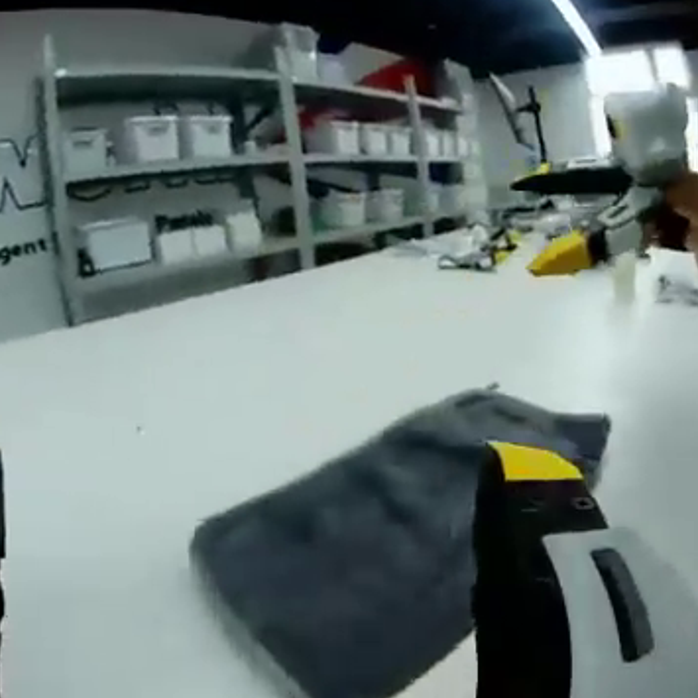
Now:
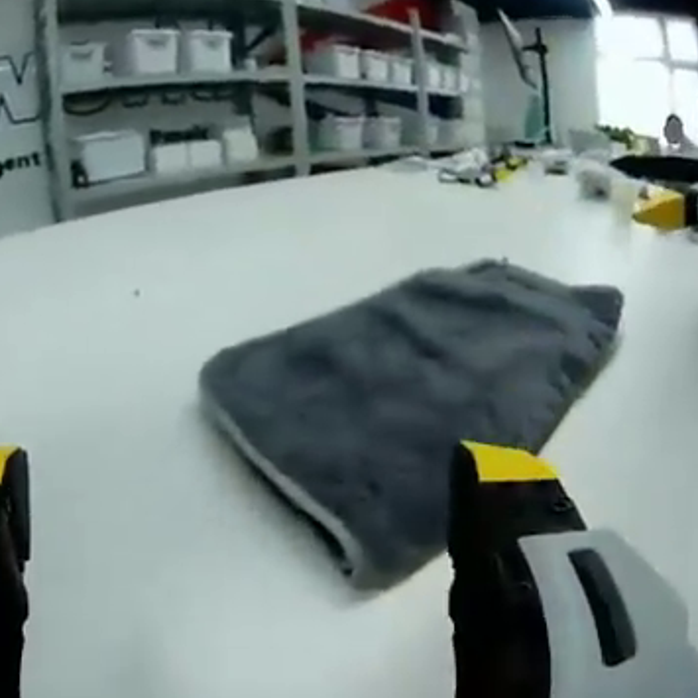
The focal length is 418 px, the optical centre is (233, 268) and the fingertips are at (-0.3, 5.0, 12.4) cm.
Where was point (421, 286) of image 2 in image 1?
[404, 434]
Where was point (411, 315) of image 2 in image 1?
[390, 474]
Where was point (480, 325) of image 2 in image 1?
[457, 480]
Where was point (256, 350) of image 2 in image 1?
[241, 520]
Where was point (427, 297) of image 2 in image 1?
[409, 448]
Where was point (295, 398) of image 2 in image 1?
[276, 570]
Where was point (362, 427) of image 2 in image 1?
[338, 600]
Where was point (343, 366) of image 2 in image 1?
[321, 535]
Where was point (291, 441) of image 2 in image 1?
[273, 616]
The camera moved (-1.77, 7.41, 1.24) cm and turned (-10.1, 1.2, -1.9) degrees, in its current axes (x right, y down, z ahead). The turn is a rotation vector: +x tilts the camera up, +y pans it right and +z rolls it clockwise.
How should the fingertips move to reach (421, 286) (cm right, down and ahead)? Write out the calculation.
In image 1: (404, 434)
Lens distortion: too large to triangulate
Depth ≈ 32.3 cm
Right of the camera ≈ 15.7 cm
Down from the camera ≈ 1.5 cm
From the fingertips = (right, down, depth) - fingertips = (15.7, 1.5, 32.3) - (-0.3, 5.0, 12.4) = (16.0, -3.5, 19.9) cm
If I closed now, would that point be between the fingertips? no
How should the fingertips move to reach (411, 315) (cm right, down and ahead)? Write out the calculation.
In image 1: (390, 474)
Lens distortion: too large to triangulate
Depth ≈ 28.5 cm
Right of the camera ≈ 13.0 cm
Down from the camera ≈ 3.5 cm
From the fingertips = (right, down, depth) - fingertips = (13.0, 3.5, 28.5) - (-0.3, 5.0, 12.4) = (13.3, -1.5, 16.1) cm
If I closed now, would that point be between the fingertips? no
